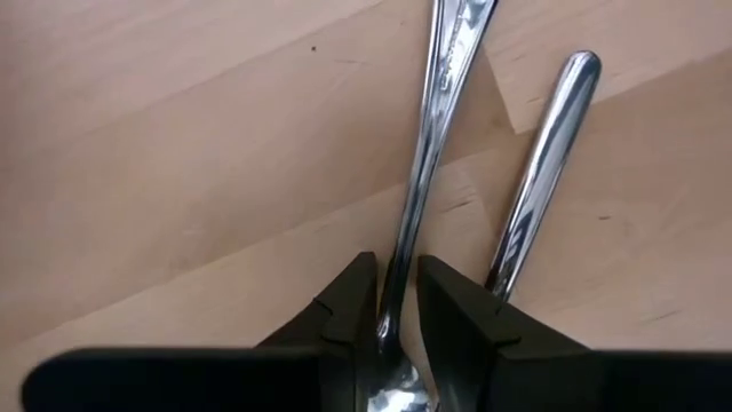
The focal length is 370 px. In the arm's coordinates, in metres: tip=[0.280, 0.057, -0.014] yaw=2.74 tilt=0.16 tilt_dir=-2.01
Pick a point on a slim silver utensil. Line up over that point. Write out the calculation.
Slim silver utensil: pixel (453, 26)
Spot straight below the gripper: (402, 268)
Error right in the image ≈ 0.012 m
Error up in the image ≈ 0.066 m
Image right, in the arm's axes = (cos(yaw), sin(yaw)) = (cos(2.74), sin(2.74)) = (-0.920, 0.391)
Image up, in the arm's axes = (-sin(yaw), cos(yaw)) = (-0.391, -0.920)
Move = error right × image right + error up × image up = 0.012 × (-0.920, 0.391) + 0.066 × (-0.391, -0.920) = (-0.037, -0.056) m
New position = tip + move = (0.280, 0.057) + (-0.037, -0.056) = (0.243, 0.001) m
Distance to move = √((-0.037)² + (-0.056)²) = 0.067 m
Lined up already (within 0.02 m)? 0.067 ≥ 0.02, so no
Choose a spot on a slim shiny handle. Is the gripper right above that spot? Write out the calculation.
Slim shiny handle: pixel (573, 92)
Spot straight below the gripper: (402, 268)
Error right in the image ≈ 0.044 m
Error up in the image ≈ 0.049 m
Image right, in the arm's axes = (cos(yaw), sin(yaw)) = (cos(2.74), sin(2.74)) = (-0.920, 0.391)
Image up, in the arm's axes = (-sin(yaw), cos(yaw)) = (-0.391, -0.920)
Move = error right × image right + error up × image up = 0.044 × (-0.920, 0.391) + 0.049 × (-0.391, -0.920) = (-0.060, -0.028) m
New position = tip + move = (0.280, 0.057) + (-0.060, -0.028) = (0.220, 0.029) m
Distance to move = √((-0.060)² + (-0.028)²) = 0.066 m
Lined up (within 0.02 m)? 0.066 ≥ 0.02, so no
